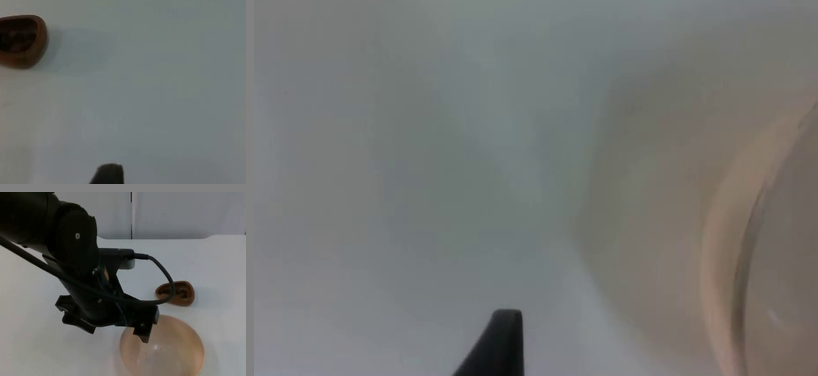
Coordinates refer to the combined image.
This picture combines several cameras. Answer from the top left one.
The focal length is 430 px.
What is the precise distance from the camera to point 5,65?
0.524 m

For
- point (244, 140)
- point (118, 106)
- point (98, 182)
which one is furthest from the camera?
point (118, 106)

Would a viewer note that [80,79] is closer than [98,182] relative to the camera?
No

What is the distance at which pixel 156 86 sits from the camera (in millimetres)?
492

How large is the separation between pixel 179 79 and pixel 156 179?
12.8 cm

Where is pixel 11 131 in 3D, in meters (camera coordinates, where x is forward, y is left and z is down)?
(0.467, 0.117, 0.042)

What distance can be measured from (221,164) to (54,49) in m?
0.246

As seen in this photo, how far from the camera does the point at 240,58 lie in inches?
20.05

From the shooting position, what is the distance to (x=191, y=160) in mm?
430

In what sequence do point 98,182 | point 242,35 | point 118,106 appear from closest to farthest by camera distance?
point 98,182
point 118,106
point 242,35

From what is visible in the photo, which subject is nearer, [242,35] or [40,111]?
[40,111]

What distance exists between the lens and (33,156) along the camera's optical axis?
447mm

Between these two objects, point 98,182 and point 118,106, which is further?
point 118,106

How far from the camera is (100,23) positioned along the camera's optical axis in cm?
56.1

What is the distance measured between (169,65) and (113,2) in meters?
0.136

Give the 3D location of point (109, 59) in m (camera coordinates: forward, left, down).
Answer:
(0.521, 0.016, -0.039)

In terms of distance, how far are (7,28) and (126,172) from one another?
9.66 inches

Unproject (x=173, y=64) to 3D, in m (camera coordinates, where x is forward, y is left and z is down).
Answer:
(0.510, -0.059, -0.032)

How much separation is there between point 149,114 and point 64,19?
0.188 meters

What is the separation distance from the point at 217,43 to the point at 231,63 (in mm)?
37

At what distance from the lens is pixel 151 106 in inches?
18.70

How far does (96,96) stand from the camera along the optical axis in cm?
48.8

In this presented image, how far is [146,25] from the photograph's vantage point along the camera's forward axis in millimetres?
555
